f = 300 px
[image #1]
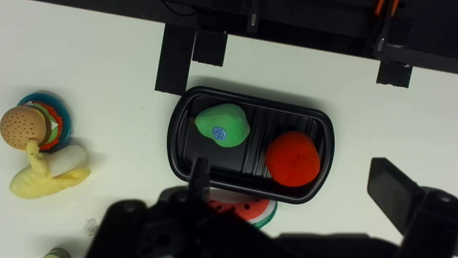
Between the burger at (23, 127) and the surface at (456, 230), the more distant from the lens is the burger at (23, 127).
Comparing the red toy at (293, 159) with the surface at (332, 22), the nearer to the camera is the red toy at (293, 159).
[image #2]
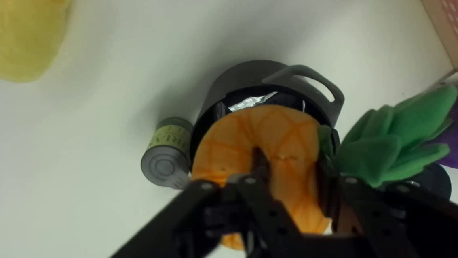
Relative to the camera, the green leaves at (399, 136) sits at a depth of 14.1 centimetres.
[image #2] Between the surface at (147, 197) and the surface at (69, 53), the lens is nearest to the surface at (69, 53).
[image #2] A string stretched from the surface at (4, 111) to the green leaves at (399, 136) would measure 35.9 centimetres.
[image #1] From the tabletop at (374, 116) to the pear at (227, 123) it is 24.1 centimetres.
